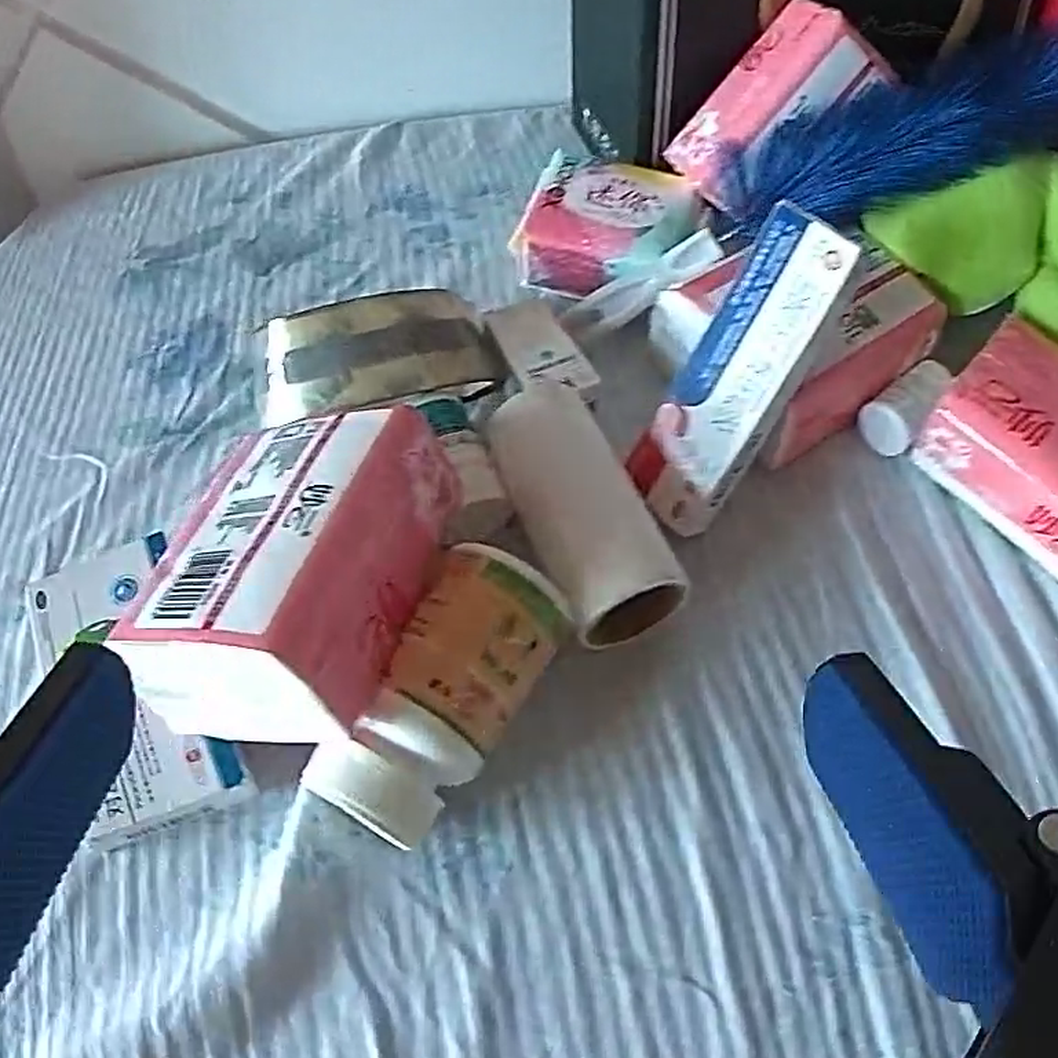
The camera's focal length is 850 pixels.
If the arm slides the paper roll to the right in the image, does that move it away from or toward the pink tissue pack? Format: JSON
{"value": "away from"}
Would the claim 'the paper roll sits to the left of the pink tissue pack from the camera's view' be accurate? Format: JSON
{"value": "no"}
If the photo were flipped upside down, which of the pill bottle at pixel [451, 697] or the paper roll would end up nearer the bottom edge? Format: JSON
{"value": "the paper roll"}
